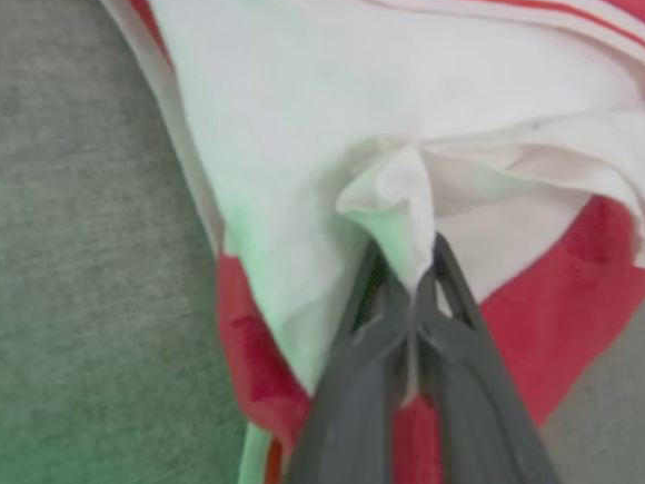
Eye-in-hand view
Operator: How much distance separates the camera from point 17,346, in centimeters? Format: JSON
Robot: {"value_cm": 9.6}
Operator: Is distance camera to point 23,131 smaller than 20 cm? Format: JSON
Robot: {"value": true}
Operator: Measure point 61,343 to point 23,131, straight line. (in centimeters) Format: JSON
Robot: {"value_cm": 3.5}
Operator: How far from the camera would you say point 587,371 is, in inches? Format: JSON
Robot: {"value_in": 6.3}
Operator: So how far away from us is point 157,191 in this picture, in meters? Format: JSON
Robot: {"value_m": 0.107}
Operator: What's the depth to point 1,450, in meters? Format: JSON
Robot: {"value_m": 0.094}
